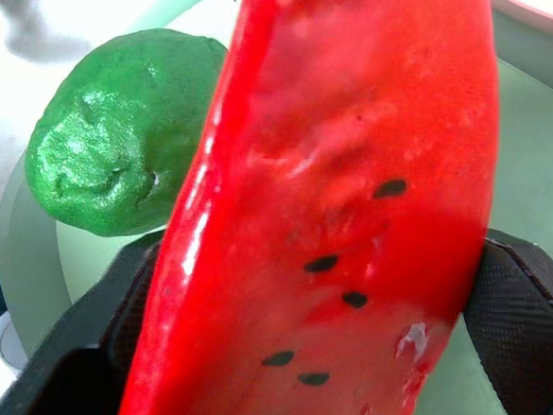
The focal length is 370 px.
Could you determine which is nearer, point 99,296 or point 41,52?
point 99,296

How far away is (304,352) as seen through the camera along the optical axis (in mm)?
63

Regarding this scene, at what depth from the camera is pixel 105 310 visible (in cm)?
6.2

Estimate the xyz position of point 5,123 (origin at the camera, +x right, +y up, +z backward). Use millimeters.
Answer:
(-142, 44, -193)

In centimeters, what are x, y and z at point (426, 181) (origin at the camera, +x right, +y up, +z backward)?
(2.6, 0.5, -6.4)

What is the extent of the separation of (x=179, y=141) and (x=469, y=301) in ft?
0.266

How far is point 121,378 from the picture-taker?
0.205 ft

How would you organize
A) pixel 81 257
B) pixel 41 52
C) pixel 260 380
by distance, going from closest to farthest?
pixel 260 380 → pixel 81 257 → pixel 41 52

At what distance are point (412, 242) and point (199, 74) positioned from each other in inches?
2.63

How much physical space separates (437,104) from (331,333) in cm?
4.3

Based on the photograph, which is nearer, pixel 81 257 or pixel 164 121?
pixel 164 121

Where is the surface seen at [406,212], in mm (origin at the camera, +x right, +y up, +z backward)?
(22, -1, -64)

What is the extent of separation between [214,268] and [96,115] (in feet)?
0.223

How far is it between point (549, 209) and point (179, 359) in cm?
10.3

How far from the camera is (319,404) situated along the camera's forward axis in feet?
0.224

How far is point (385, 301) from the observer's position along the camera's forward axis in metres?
0.067

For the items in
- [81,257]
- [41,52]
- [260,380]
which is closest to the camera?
[260,380]

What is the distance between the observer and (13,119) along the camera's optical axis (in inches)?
7.53

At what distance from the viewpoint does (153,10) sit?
0.165 metres

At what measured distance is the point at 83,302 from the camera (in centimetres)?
6.3

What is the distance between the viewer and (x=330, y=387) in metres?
0.068

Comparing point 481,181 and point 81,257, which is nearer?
point 481,181

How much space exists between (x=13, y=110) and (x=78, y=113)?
0.130 metres
